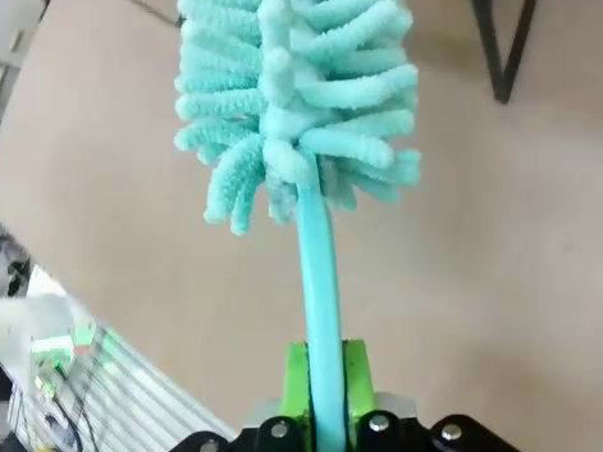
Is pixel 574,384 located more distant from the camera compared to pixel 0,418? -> No.
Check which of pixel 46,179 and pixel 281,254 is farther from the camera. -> Pixel 46,179.
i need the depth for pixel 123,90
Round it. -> 0.56 meters.
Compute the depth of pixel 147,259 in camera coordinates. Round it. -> 0.50 meters.
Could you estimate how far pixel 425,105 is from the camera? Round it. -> 0.38 meters.
